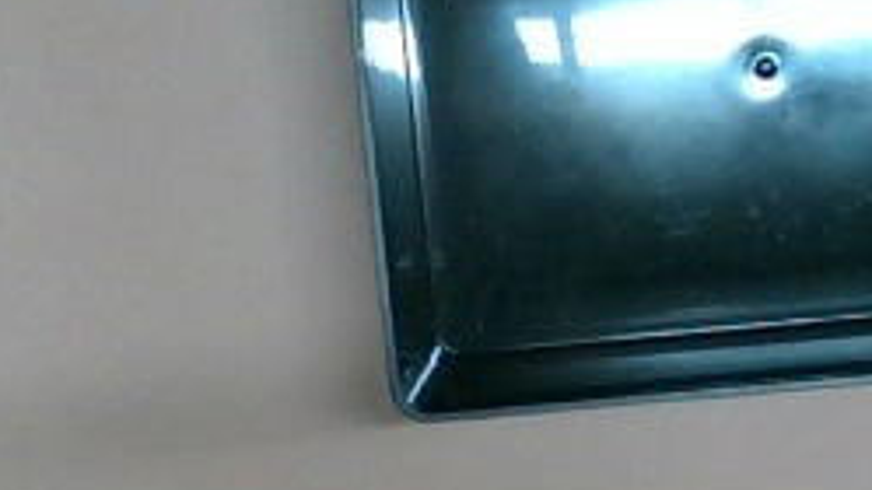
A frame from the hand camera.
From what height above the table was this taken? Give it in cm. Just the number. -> 59.1
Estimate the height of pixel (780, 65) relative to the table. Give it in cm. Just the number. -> 0.0
